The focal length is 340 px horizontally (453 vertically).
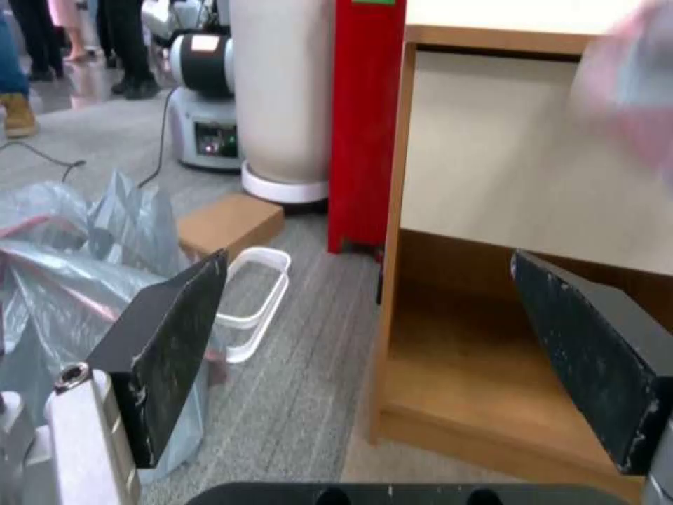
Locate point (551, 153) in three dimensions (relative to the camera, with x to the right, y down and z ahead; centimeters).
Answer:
(21.4, -7.2, 33.6)

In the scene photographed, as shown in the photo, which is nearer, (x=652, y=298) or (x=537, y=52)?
(x=537, y=52)

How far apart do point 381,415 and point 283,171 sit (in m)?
0.693

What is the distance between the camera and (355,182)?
2.886 feet

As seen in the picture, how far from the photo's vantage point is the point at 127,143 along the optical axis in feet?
5.614

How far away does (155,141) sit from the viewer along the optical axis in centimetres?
174.3

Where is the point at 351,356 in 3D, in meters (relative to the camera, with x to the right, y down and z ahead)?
(0.031, 0.154, 0.665)

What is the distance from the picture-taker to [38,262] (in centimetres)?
43.6

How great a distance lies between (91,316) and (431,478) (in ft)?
1.659

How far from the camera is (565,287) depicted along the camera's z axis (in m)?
0.094

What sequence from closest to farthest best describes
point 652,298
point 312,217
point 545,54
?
point 545,54, point 652,298, point 312,217

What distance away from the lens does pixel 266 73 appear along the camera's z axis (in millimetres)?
937

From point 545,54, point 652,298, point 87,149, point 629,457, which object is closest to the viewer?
point 629,457

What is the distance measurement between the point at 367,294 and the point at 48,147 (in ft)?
5.612

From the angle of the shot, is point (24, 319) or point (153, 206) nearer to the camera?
point (24, 319)

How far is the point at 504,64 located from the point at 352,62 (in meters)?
0.512

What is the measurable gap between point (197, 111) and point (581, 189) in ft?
4.331

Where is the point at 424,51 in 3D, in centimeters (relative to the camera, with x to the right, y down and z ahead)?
(9.0, -15.0, 34.2)

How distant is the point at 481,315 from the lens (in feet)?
2.157

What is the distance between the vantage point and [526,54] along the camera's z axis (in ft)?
1.040

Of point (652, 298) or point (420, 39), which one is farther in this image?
point (652, 298)

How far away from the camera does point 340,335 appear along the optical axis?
0.709 metres

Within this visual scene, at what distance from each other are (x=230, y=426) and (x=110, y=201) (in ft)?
1.217
